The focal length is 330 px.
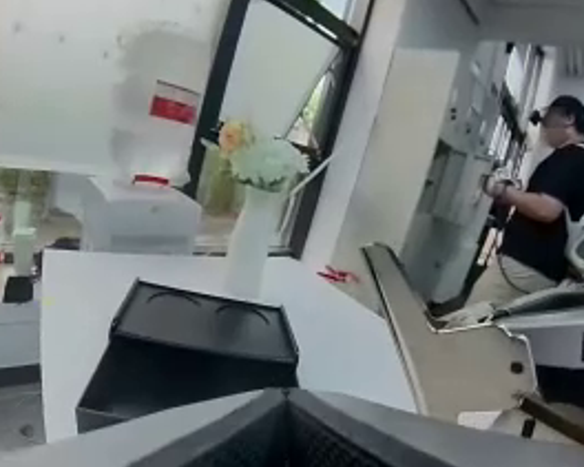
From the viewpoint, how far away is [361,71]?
201.7 cm

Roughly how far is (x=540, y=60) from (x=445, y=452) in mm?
9022

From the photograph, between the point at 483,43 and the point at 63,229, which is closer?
the point at 63,229

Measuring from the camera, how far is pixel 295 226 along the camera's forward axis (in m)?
2.30

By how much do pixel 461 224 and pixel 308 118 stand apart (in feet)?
4.41

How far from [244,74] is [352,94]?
0.75m

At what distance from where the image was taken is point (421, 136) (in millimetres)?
1734

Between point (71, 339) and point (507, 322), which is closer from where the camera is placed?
point (507, 322)

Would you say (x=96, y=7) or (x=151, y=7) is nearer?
(x=96, y=7)

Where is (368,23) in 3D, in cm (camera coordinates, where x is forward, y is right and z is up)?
(197.9, 51.6, 139.8)

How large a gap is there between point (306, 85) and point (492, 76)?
2492 mm

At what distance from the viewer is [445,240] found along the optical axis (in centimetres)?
221.6

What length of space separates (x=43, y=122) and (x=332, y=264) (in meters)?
1.74

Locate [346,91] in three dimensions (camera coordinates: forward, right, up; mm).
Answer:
(2086, 360, 933)

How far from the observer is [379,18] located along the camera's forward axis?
192.0cm

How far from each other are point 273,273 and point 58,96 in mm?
1109

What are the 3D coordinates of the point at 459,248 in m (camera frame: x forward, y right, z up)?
(2.480, 1.312, -0.124)

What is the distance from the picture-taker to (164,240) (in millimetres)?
960

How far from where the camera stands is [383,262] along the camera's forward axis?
0.650 feet

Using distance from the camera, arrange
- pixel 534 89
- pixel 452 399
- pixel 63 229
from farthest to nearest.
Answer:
pixel 534 89 > pixel 63 229 > pixel 452 399

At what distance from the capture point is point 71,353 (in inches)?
15.40

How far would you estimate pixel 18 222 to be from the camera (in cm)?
123.2

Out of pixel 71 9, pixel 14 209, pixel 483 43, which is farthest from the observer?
pixel 483 43
